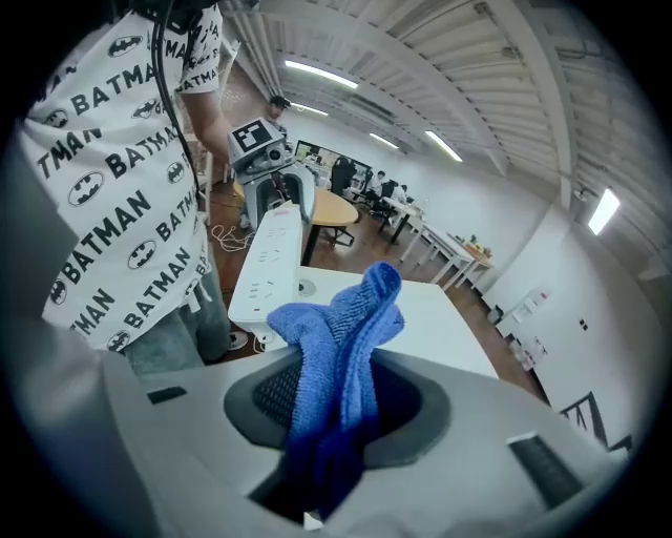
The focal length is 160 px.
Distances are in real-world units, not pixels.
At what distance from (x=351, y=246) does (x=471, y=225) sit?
10.313 feet

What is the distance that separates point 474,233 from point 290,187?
14.407 feet

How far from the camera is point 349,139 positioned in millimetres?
4810

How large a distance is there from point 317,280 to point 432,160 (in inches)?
233.66

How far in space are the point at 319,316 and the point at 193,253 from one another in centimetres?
22.8

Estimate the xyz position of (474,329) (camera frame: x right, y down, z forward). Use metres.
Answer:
(2.143, 0.993, 1.929)

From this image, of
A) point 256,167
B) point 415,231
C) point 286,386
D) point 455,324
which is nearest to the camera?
point 286,386

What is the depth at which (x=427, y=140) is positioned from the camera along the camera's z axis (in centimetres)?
381.9

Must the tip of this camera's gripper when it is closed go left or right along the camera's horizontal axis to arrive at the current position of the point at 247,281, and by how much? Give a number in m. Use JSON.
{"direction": "left", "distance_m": 0.077}

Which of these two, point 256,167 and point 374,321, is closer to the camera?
point 374,321

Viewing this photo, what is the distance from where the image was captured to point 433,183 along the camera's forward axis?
13.491 ft

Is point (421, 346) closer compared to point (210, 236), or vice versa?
point (421, 346)

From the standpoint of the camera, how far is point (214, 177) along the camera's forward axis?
2.569m

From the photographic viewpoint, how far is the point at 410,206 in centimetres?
350.2

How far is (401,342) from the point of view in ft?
1.332

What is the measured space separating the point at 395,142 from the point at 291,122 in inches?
150.03

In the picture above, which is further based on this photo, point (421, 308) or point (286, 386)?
point (421, 308)

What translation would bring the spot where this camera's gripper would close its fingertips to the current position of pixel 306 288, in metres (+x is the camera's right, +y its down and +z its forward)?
(-0.084, 0.011, 0.339)

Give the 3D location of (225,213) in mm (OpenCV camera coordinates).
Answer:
(-1668, -779, 1994)

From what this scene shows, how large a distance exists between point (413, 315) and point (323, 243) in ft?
6.508

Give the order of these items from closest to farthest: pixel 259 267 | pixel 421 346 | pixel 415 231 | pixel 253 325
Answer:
pixel 253 325, pixel 259 267, pixel 421 346, pixel 415 231

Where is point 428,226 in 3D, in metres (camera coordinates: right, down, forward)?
(1.492, -0.652, 2.338)

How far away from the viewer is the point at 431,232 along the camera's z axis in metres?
2.223

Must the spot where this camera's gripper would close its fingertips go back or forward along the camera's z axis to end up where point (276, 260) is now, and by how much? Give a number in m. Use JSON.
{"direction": "forward", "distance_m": 0.047}

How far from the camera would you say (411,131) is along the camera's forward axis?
3846 millimetres

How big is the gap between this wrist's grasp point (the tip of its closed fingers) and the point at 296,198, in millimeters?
239

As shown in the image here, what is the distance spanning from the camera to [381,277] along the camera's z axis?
9.2cm
